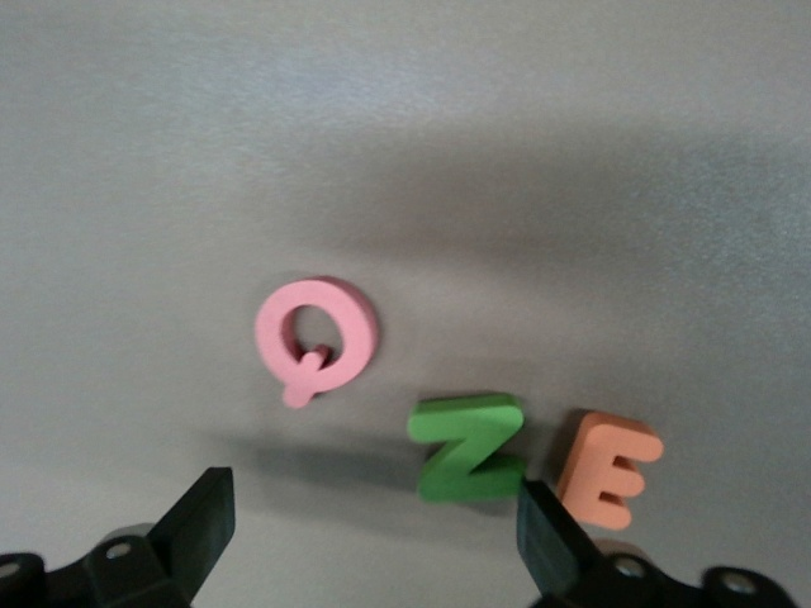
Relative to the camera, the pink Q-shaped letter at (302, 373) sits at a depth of 14 cm.
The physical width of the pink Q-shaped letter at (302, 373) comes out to 4 cm.
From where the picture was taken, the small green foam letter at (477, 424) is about 14 cm away.
